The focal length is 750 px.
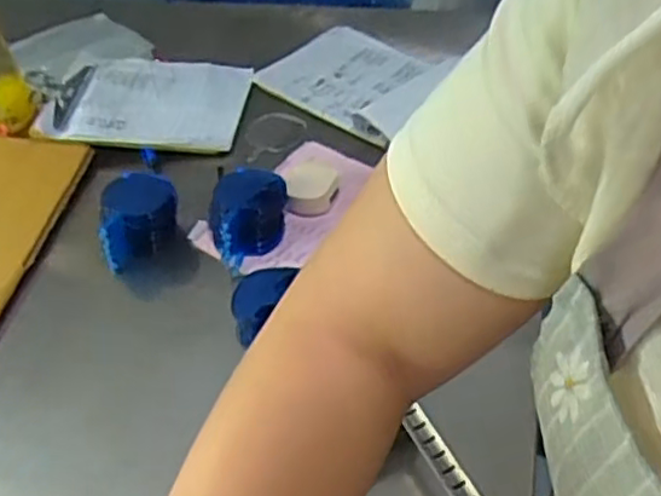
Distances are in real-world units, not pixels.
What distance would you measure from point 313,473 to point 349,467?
0.054 ft

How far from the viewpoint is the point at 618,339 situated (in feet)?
0.81

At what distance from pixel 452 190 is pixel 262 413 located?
0.415 feet

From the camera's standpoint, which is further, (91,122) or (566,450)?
(91,122)

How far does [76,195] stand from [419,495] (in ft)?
1.58

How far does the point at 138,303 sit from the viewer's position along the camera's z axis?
72.1cm

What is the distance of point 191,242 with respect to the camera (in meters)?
0.74

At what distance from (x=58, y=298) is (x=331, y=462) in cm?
47.6

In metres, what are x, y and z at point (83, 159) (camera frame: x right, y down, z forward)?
(-0.262, -0.095, 0.838)

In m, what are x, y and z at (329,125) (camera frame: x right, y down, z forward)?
(0.001, -0.136, 0.847)

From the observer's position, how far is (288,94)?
2.943ft

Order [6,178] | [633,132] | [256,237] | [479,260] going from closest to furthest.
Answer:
[633,132], [479,260], [256,237], [6,178]

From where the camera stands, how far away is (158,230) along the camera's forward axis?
72.4cm

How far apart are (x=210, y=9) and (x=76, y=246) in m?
0.52

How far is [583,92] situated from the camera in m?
0.23

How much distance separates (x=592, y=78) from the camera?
0.22 meters

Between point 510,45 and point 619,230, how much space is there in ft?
0.26

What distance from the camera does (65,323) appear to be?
2.313ft

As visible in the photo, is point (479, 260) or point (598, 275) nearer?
point (598, 275)

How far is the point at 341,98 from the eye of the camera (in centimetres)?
87.8

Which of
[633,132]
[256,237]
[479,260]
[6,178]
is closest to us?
[633,132]

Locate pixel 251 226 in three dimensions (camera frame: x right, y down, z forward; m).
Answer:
(-0.069, -0.019, 0.693)

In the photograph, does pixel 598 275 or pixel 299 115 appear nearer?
pixel 598 275
